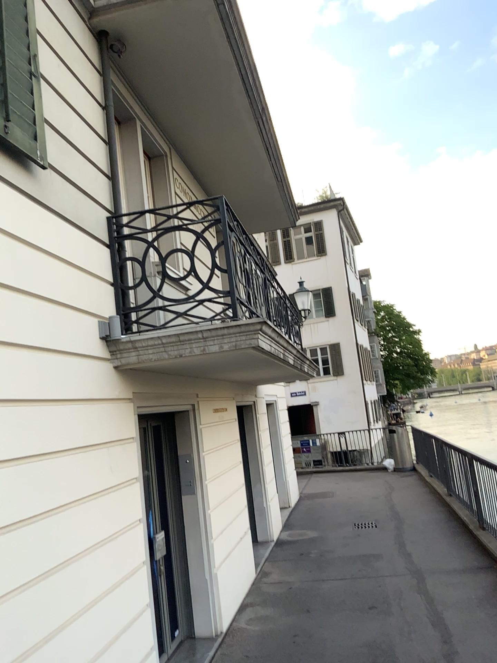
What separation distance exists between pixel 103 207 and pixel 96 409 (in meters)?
1.50

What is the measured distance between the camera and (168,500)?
495cm

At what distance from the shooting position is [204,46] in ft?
14.8

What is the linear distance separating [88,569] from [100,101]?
324 cm

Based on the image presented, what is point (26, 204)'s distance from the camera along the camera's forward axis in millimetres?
2893

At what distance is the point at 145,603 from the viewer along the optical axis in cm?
370

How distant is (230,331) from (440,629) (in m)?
3.32

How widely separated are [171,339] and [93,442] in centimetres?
81

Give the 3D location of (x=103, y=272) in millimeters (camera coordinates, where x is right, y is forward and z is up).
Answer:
(-995, 3766, 393)

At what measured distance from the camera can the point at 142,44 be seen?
14.8ft

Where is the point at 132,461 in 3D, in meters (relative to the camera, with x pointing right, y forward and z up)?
(-0.80, 3.76, -0.89)

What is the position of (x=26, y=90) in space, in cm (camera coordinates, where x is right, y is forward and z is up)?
(-113, 278, 120)

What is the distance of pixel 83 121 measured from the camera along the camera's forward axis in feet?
12.3

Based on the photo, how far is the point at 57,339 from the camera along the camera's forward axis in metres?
3.02

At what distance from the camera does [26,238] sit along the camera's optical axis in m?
2.85

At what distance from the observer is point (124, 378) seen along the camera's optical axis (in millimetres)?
3908
